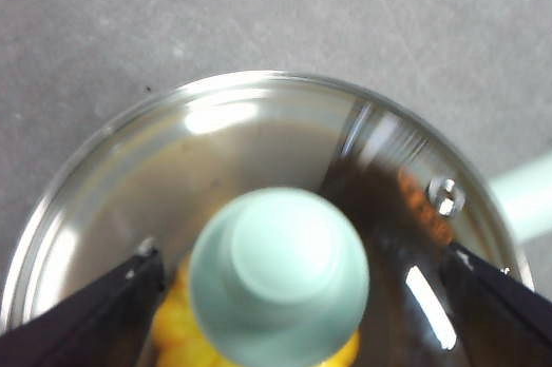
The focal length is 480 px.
Getting the TCP in line with the lid near x=215, y=139 takes 3cm to the left and 1cm up.
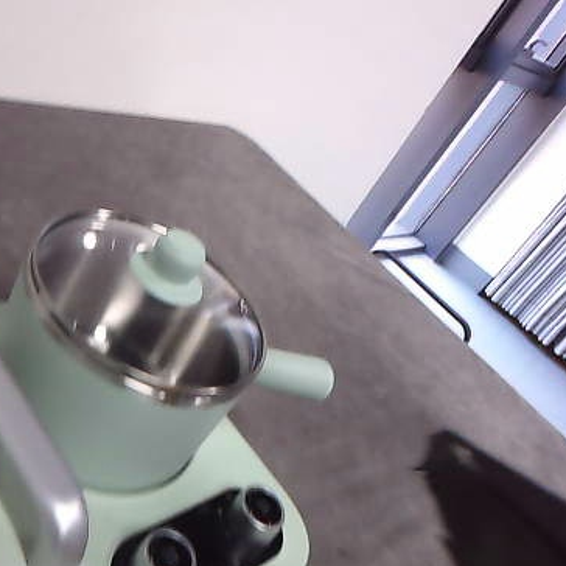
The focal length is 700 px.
Getting the TCP in line with the knob near x=164, y=562 takes 3cm to the left and 20cm down.
